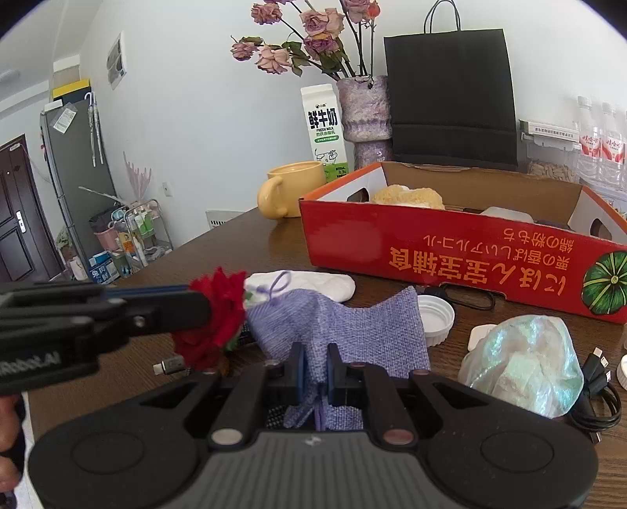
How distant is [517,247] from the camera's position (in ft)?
0.577

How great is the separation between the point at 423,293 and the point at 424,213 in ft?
0.218

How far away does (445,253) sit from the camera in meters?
0.213

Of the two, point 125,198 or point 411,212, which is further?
point 125,198

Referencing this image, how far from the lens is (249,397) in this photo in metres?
0.072

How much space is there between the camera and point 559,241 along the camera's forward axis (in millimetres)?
153

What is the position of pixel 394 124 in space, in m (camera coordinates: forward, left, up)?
(0.515, -0.163, 0.323)

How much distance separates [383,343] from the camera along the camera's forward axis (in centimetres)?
16.3

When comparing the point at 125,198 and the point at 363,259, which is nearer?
the point at 363,259

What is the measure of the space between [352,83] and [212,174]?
2.672 ft

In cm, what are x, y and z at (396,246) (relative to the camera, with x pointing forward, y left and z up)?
(23.5, -6.9, 3.0)

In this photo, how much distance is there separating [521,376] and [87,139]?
2981mm

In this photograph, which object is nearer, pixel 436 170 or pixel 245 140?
pixel 436 170

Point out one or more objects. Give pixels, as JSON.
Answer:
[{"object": "limp woven pouch", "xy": [337, 333]}]

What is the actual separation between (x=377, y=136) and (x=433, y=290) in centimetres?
44.7

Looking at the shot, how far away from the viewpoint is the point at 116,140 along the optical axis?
1.663m

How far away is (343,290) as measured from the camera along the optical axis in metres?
0.245

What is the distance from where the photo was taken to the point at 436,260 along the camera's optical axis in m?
0.221
